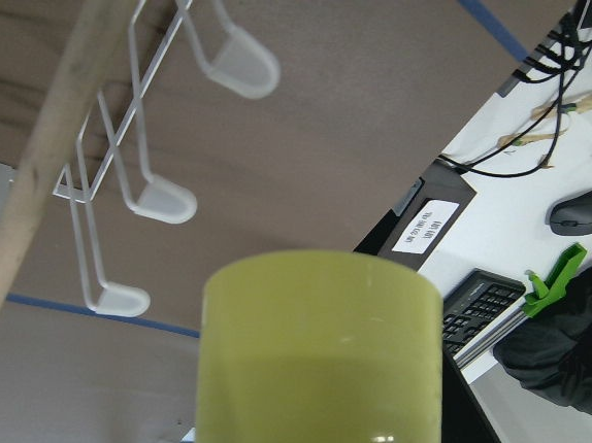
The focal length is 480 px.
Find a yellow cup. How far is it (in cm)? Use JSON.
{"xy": [320, 366], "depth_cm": 10.4}
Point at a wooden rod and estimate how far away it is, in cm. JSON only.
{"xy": [102, 23], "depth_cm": 15.4}
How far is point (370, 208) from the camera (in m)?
0.434
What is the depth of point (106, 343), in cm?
47.3
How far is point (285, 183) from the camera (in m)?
0.391
